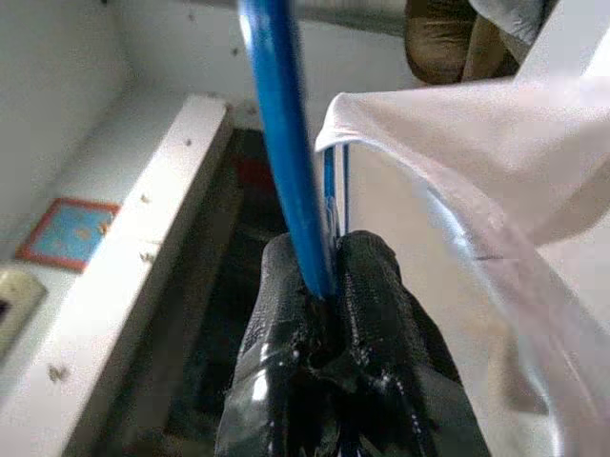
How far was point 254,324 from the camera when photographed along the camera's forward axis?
0.217ft

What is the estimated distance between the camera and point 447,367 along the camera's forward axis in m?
0.06

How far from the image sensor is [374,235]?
0.277 ft

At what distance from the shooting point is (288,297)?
0.217 feet

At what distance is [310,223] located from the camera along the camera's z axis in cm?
5.8

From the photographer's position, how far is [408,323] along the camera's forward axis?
6.3 centimetres

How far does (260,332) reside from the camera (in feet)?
0.21

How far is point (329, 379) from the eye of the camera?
0.197 feet

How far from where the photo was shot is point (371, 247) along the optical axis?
0.08 meters
